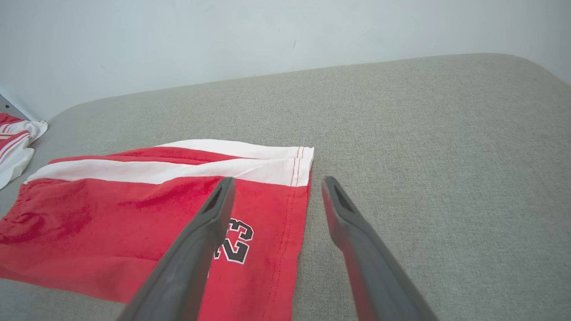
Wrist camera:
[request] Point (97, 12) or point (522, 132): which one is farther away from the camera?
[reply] point (97, 12)
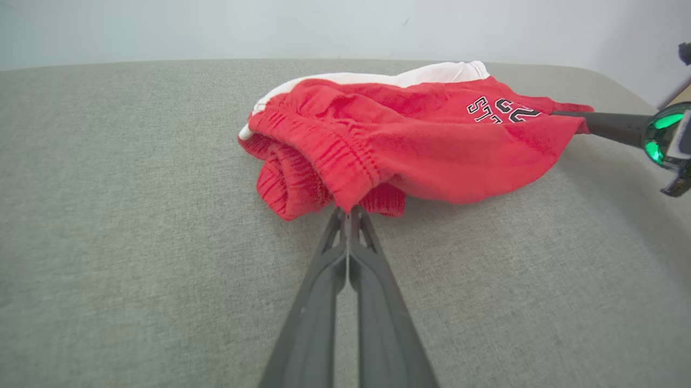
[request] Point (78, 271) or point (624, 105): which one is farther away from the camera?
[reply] point (624, 105)
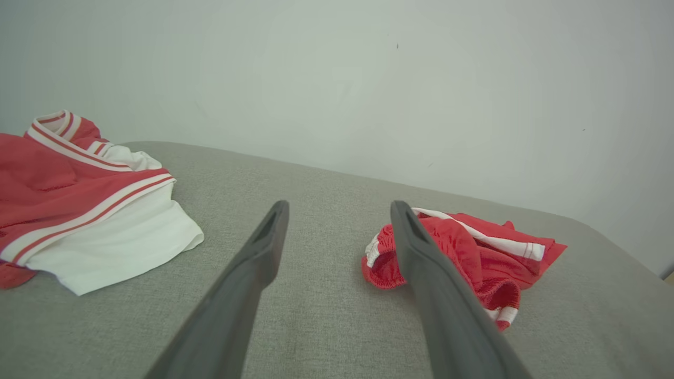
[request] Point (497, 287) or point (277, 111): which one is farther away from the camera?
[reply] point (277, 111)
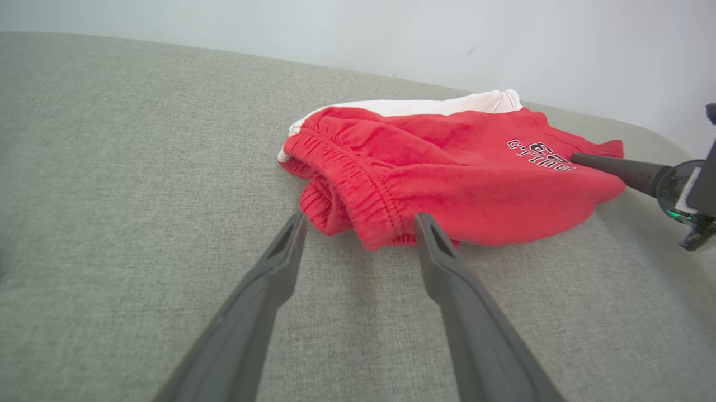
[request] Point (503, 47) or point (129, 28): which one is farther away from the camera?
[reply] point (503, 47)
